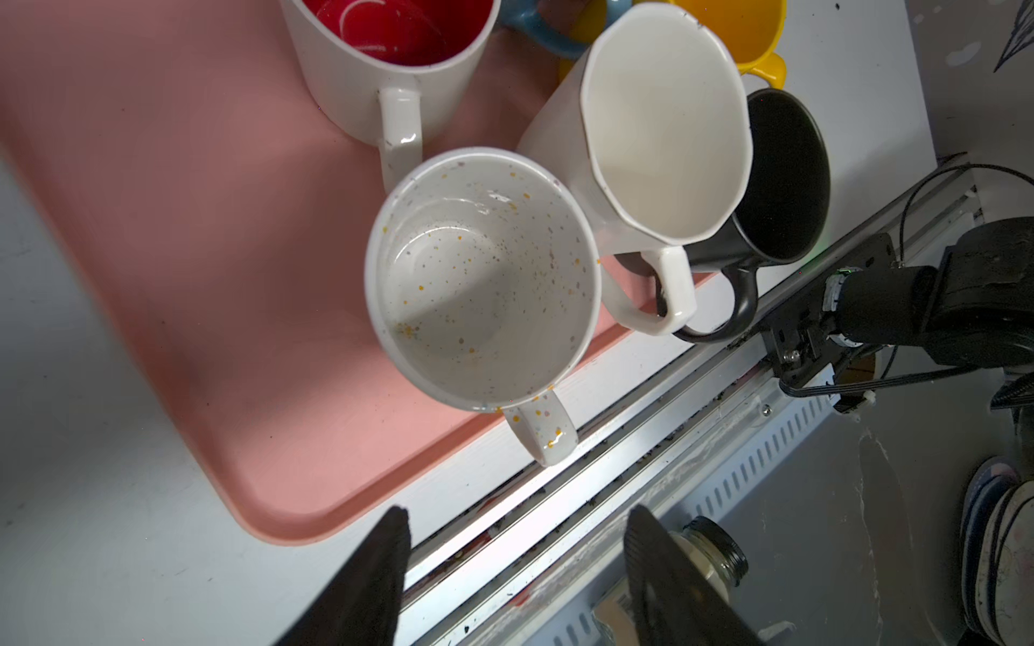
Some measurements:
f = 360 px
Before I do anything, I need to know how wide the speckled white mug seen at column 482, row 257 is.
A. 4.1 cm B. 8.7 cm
B
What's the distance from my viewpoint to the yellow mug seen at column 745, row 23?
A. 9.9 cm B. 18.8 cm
B
